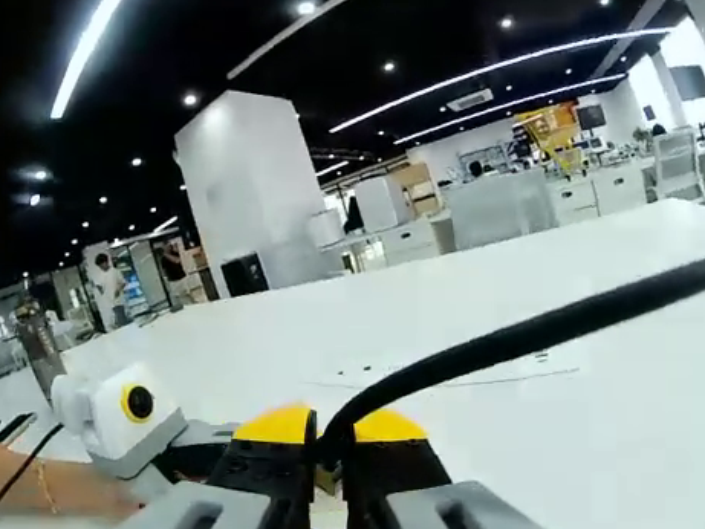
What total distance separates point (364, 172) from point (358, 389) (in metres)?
4.92

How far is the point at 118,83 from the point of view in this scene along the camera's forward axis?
2.08 meters

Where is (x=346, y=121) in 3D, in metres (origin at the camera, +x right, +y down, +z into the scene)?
(-0.071, -2.276, 4.799)

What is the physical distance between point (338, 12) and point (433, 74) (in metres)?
2.29

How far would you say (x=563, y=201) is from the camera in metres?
1.70

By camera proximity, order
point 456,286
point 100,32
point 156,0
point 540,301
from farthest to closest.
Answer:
point 156,0 > point 100,32 > point 456,286 > point 540,301

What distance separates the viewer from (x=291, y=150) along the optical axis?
3.26 meters

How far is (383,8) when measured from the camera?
2.46 metres

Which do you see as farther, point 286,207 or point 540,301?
point 286,207

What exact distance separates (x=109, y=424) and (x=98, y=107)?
357.7cm

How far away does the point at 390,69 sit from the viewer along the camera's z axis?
149.83 inches

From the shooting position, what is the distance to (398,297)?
2.093 ft

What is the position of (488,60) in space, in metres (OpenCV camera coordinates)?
(2.177, -3.096, 3.937)

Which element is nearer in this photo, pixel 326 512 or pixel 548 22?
pixel 326 512

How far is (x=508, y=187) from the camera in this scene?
3.863 feet

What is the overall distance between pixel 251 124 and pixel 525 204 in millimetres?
2605

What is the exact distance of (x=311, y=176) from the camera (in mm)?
3484

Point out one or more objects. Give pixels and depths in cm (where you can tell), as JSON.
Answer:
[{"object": "black cable", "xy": [568, 318]}, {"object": "socket strip", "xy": [476, 378], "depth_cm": 27.8}]
